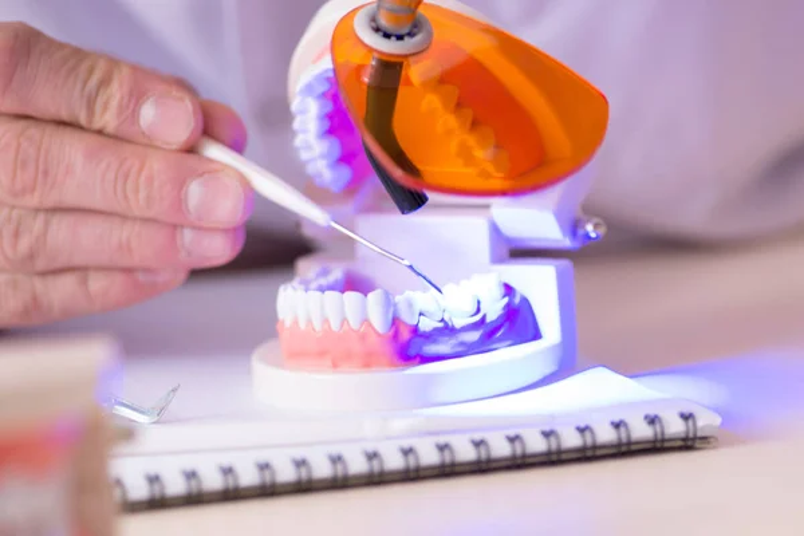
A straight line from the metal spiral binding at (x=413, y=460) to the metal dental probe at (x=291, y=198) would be 9 cm long.
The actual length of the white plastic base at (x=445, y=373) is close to 8 cm.
